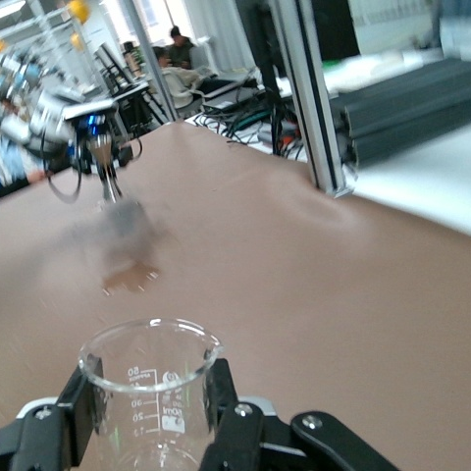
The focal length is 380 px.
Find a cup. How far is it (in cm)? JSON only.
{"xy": [145, 367], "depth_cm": 16.5}
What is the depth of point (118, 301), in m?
0.619
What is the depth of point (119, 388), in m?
0.126
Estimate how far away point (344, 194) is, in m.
0.636
